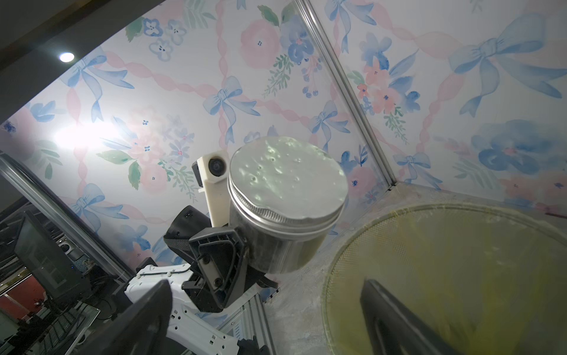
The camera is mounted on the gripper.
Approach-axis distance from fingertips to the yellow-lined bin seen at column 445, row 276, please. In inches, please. That'd be 5.9 inches.
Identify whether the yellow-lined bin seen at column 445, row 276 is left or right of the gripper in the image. That's right.
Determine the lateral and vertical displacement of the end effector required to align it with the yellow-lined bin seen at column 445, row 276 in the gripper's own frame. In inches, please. The gripper should go 10.5 inches right and 6.9 inches down.
